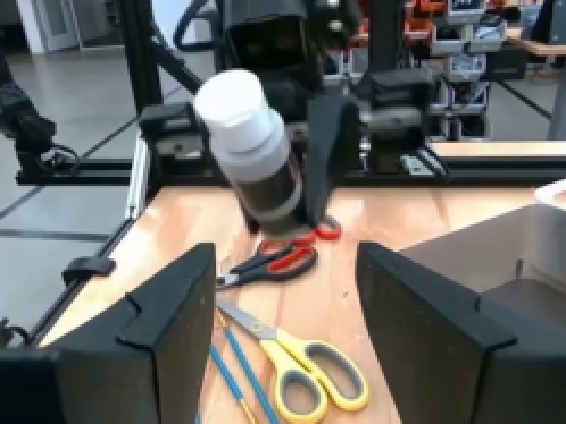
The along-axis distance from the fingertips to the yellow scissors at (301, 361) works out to 19.9cm.
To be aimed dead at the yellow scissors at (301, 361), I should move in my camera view down.
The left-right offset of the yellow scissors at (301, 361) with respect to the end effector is 4.0cm to the right.
